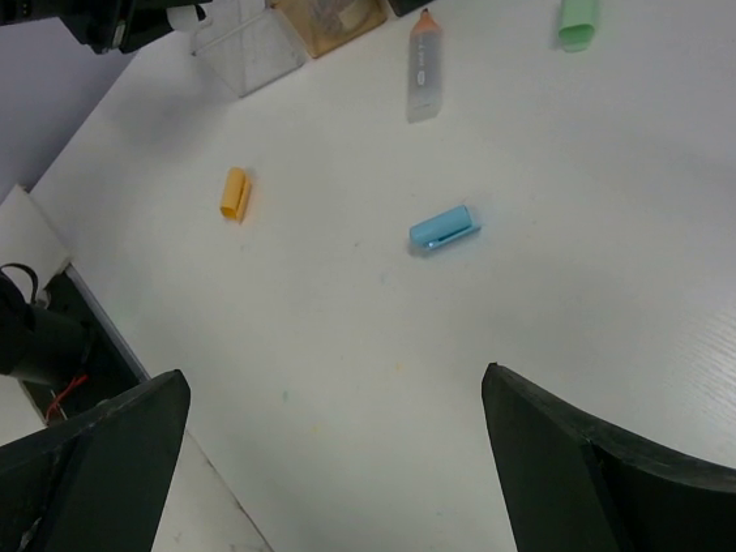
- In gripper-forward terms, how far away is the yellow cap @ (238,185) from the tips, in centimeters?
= 27.5
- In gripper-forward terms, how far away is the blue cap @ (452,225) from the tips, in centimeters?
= 17.1
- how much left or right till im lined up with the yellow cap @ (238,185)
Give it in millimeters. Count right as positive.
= -88
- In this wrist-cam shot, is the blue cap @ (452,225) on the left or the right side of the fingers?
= right
